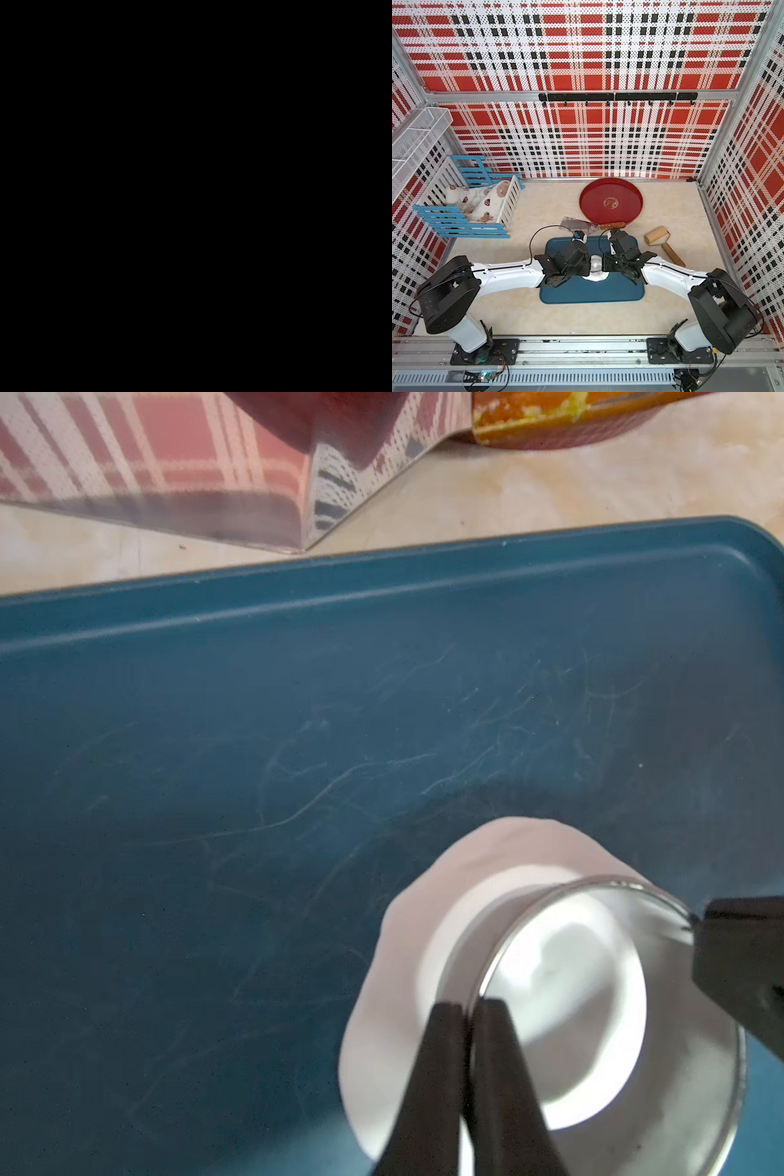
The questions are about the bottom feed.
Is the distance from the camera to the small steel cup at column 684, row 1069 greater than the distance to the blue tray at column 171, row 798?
No.
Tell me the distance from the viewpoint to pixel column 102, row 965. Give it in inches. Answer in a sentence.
From the lens, pixel column 102, row 965 is about 5.3in away.
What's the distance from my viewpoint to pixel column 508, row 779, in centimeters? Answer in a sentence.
Measured from the camera, pixel column 508, row 779 is 15.3cm away.
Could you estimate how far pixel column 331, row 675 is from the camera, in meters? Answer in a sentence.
Pixel column 331, row 675 is at a depth of 0.154m.
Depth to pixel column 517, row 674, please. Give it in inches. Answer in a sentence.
From the lens, pixel column 517, row 674 is about 6.3in away.
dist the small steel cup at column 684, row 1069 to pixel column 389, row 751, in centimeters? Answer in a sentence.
From the small steel cup at column 684, row 1069 to pixel column 389, row 751 it is 12.1cm.
